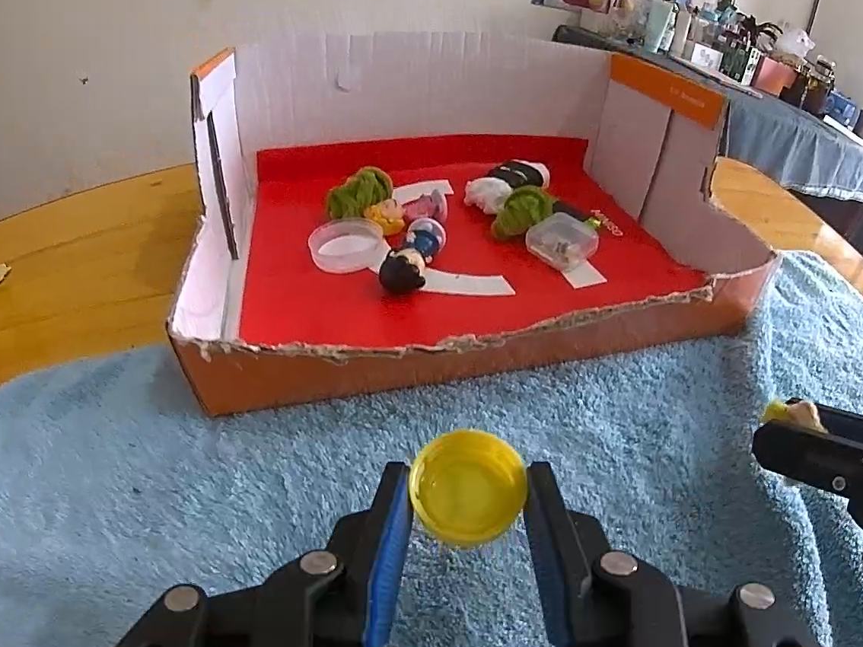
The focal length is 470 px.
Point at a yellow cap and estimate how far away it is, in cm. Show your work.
Pixel: (468, 476)
Opposite edges: (427, 445), (508, 527)
Size in pixels = √((508 − 427)² + (527 − 445)²) = 115 px
Physical size ≈ 2.9 cm
Depth = focal length × physical size / size in pixels = 470 × 2.9 / 115 = 11.9 cm
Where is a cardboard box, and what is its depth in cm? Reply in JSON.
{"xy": [286, 113], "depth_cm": 26.4}
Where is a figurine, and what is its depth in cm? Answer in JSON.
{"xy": [400, 274], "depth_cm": 20.8}
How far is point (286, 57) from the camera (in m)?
0.238
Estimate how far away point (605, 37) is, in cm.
98.9
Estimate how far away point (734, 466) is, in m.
0.174
